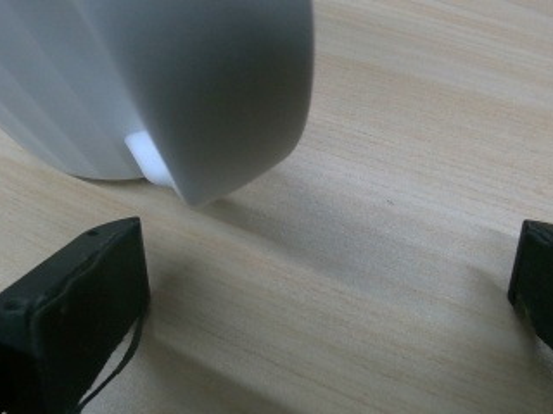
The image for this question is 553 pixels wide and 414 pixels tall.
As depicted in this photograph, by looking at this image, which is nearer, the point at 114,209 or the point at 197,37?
the point at 197,37

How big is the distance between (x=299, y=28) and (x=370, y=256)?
7.5 centimetres

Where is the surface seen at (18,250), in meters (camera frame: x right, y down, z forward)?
(-0.072, 0.012, 0.108)

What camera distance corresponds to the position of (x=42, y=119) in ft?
0.280

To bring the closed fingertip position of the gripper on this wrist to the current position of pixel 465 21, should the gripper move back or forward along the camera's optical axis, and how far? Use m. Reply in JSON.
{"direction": "forward", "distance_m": 0.032}

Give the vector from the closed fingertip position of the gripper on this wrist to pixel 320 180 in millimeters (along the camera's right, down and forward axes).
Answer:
(0, -15, 2)

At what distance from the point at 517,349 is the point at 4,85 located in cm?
12.9

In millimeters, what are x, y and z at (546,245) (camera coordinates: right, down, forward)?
(53, 8, 71)

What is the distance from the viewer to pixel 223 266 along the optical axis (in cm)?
10.3

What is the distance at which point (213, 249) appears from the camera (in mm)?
106

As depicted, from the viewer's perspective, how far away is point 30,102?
0.262 ft

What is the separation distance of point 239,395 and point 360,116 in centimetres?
9.1

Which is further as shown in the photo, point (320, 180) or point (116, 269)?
point (320, 180)

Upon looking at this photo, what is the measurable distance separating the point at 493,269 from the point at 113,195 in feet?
0.364

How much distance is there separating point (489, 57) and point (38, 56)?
141mm

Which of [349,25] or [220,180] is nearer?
[220,180]

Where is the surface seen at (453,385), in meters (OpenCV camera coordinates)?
(0.042, 0.043, 0.087)

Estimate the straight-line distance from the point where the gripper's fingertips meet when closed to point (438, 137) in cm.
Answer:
4.9

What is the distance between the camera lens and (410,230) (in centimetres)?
10.5

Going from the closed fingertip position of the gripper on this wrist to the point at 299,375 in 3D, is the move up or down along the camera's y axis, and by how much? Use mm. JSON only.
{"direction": "down", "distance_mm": 34}

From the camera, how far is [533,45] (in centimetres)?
13.7

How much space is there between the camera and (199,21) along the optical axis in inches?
1.31

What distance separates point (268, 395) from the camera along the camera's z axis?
8.8 centimetres

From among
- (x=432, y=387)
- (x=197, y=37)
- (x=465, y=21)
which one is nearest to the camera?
(x=197, y=37)

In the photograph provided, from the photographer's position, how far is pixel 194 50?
0.035 m

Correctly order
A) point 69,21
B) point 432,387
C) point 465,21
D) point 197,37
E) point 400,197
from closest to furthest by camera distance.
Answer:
point 197,37 < point 69,21 < point 432,387 < point 400,197 < point 465,21

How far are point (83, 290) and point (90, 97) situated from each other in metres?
0.040
